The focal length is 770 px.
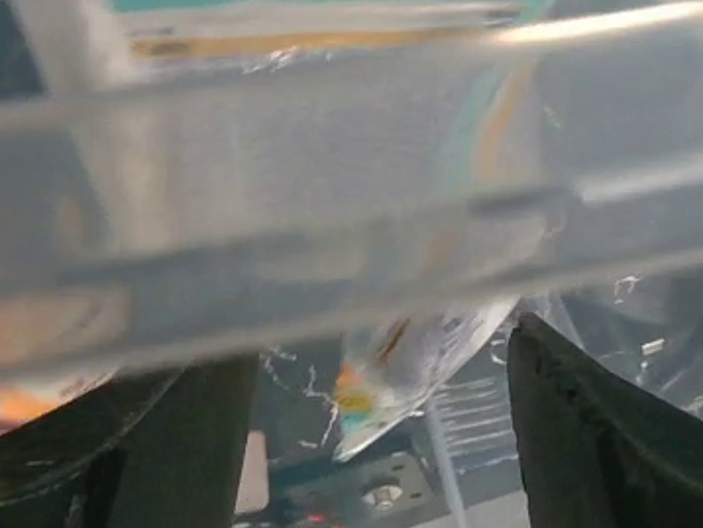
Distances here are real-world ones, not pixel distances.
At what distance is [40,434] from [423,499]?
1.139ft

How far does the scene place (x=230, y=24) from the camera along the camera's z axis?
0.145 meters

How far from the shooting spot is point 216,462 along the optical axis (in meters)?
0.119

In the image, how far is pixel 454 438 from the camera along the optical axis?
35.9cm

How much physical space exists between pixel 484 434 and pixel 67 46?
0.874ft

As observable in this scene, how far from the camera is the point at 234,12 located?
0.472 feet

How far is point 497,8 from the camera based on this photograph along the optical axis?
0.157m

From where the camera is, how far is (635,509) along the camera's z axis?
72 mm

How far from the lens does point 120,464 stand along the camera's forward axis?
0.257ft

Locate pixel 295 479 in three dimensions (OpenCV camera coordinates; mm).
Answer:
(-25, 99, 362)

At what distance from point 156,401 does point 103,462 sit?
19 millimetres

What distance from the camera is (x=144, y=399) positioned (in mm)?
97

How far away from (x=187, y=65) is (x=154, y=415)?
80 mm

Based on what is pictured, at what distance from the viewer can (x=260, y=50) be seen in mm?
147

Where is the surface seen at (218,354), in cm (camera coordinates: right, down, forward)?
(-2.0, 1.4, 12.1)

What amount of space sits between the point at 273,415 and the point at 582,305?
0.125m

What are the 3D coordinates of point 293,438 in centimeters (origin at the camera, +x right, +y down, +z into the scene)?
(-2.3, 7.1, 32.2)
